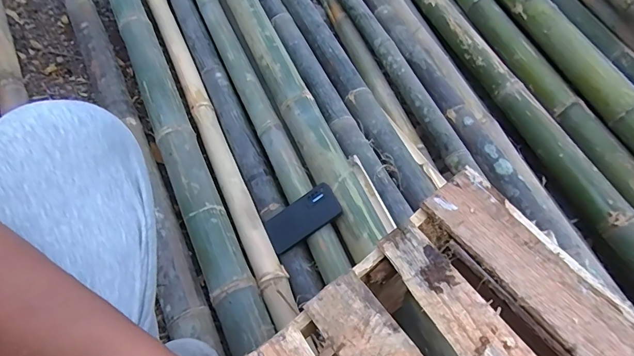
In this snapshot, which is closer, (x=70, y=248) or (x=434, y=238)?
(x=70, y=248)

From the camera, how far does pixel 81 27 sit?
109.9 centimetres

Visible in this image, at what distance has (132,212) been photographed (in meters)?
0.374

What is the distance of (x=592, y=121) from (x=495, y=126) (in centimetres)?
22.5

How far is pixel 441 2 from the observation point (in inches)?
50.62

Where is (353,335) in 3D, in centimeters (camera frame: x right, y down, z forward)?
(3.2, 13.5, 34.2)

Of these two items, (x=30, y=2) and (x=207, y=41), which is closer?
(x=207, y=41)

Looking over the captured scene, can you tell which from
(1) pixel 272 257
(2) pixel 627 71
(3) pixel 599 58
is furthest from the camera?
(2) pixel 627 71

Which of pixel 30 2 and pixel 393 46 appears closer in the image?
pixel 393 46

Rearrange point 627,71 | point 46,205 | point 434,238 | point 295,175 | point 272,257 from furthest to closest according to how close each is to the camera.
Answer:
point 627,71, point 295,175, point 272,257, point 434,238, point 46,205

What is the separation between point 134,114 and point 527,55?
108.1 centimetres

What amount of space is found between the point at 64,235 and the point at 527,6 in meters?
1.298

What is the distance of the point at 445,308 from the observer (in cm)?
34.6

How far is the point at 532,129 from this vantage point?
1.039 metres

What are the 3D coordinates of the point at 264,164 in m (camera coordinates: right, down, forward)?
(-0.118, -0.031, 0.893)

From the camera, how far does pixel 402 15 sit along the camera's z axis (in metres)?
1.249

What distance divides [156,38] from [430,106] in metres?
0.776

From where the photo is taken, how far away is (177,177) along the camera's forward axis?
0.835m

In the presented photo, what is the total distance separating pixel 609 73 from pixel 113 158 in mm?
1150

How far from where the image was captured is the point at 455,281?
354mm

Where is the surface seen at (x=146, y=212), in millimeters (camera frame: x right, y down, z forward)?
(-172, 35, 403)

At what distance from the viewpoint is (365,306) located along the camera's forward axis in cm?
35.2

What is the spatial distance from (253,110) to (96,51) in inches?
18.17
